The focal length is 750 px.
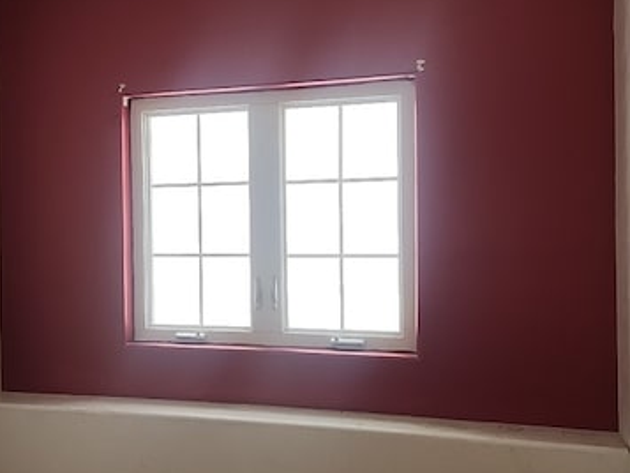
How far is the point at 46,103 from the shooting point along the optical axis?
3276 mm

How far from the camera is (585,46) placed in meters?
2.82

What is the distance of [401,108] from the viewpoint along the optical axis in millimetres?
3007

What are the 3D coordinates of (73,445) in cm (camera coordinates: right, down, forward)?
(-101, 87, 303)

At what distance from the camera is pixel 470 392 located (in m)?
2.92

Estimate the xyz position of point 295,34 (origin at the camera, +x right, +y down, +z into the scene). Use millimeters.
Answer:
(-83, -818, 3034)

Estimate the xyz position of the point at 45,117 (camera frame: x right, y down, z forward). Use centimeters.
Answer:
(-122, -54, 328)

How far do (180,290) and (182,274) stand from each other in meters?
0.07

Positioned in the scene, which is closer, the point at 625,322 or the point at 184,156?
the point at 625,322

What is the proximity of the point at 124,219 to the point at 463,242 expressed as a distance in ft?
4.68

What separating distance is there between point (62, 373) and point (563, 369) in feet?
6.87

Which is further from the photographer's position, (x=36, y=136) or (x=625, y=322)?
(x=36, y=136)

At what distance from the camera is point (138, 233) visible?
128 inches

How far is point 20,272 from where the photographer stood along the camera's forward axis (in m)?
3.30

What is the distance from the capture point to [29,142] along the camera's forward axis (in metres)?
3.29

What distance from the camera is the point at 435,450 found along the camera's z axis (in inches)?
107

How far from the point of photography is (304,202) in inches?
123

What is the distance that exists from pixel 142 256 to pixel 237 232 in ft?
1.48

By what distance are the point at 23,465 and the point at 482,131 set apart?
2325 mm

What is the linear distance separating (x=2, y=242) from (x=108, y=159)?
65 centimetres
